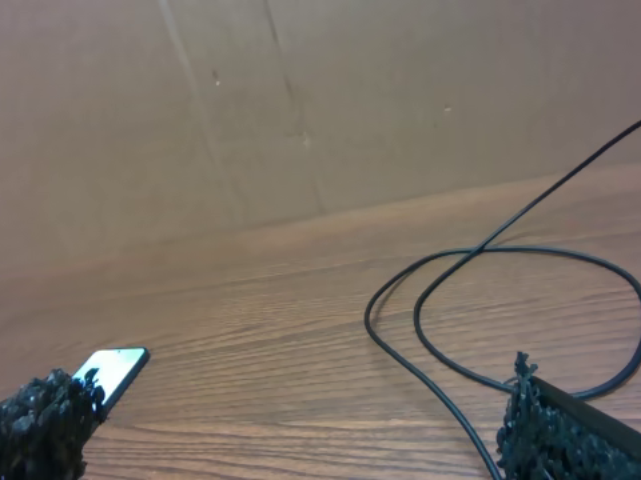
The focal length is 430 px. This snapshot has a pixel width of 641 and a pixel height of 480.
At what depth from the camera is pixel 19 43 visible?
24.41 inches

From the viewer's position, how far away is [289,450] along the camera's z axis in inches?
11.98

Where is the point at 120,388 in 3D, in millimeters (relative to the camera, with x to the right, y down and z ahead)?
(-191, 142, 404)

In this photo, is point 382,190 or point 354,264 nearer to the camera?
point 354,264

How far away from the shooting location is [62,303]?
628 millimetres

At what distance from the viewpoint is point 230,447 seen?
0.318 m

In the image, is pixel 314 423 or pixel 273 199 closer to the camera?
pixel 314 423

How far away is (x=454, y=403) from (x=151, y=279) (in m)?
0.467

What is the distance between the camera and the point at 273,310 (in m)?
0.465

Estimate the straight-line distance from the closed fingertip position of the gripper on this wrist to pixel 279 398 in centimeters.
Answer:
27.4

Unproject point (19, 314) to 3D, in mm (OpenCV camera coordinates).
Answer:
(-458, 113, 635)

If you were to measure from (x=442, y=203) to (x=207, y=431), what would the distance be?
40.6 centimetres

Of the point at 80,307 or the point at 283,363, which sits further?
the point at 80,307

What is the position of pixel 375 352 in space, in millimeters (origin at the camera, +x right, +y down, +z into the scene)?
(46, 95, 368)

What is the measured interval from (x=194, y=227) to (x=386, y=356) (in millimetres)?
456

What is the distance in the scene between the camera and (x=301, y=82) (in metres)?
0.578

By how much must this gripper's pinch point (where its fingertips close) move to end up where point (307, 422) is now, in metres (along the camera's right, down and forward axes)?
(-0.005, 0.101, 0.227)

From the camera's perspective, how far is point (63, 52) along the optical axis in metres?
0.615

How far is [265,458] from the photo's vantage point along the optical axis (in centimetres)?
30.4

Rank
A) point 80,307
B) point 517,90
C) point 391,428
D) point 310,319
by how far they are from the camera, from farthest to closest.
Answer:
point 80,307, point 517,90, point 310,319, point 391,428

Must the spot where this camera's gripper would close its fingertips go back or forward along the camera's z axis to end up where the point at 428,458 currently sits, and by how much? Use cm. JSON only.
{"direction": "forward", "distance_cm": 17.8}

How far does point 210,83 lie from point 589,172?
0.510 metres

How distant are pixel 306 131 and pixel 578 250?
1.192ft

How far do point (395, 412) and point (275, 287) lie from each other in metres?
0.234

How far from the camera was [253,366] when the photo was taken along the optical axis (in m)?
0.394

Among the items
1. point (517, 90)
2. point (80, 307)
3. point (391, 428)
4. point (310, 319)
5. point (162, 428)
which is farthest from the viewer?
point (80, 307)

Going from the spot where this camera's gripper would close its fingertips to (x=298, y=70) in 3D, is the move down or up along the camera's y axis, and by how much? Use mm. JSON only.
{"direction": "up", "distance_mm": 260}
